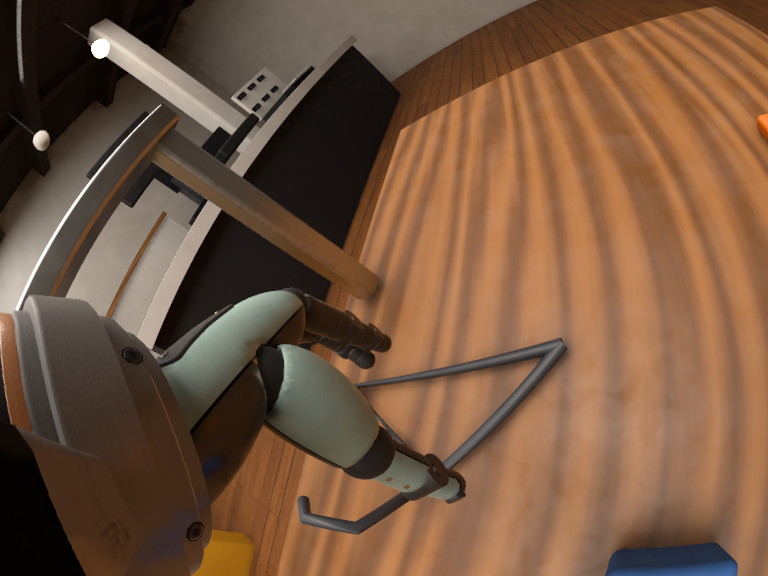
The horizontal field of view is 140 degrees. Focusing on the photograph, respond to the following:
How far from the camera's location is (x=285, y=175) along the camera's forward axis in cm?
214.8

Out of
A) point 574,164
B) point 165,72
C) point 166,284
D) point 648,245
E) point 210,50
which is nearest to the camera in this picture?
point 648,245

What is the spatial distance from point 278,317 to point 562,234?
0.279 metres

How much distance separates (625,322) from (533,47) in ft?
10.319

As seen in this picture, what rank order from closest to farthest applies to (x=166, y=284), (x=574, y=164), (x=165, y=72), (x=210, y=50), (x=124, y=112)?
1. (x=574, y=164)
2. (x=166, y=284)
3. (x=165, y=72)
4. (x=124, y=112)
5. (x=210, y=50)

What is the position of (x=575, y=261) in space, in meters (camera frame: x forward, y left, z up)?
(0.247, -0.173, 0.024)

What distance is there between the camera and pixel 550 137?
0.337 metres

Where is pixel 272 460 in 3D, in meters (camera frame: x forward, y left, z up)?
(1.745, 0.727, -1.125)

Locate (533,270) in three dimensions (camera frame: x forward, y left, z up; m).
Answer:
(0.276, -0.143, 0.017)

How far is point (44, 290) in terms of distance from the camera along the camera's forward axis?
0.461 feet

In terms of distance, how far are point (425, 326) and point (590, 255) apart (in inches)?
7.34

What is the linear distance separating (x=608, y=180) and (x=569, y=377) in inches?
8.07

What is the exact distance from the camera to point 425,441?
0.266 m

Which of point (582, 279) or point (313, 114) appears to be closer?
point (582, 279)

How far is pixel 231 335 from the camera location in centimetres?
7.0

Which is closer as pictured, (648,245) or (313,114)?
(648,245)

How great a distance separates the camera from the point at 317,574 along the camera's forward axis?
0.809ft

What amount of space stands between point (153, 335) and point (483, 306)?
1.596 m

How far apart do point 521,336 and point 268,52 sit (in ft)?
19.989

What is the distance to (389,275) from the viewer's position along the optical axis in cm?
43.0

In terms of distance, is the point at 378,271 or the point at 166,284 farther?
the point at 166,284

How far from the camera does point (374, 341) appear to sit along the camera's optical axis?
165mm

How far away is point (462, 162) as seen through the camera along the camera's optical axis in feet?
1.453
